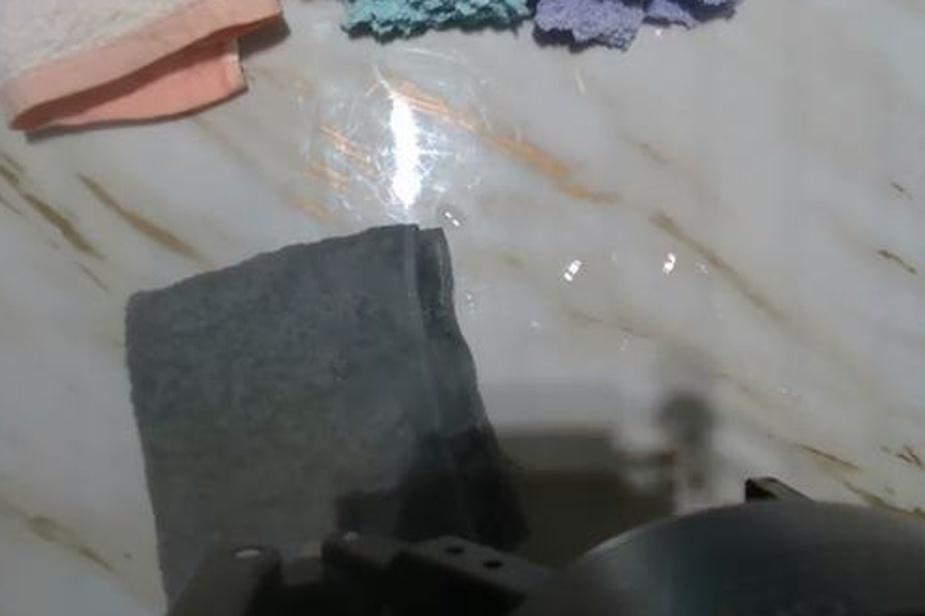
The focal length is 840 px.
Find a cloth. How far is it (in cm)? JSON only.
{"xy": [315, 429], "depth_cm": 39.1}
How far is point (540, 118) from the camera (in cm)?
42.7
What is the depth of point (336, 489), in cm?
39.5
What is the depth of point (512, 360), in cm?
43.0
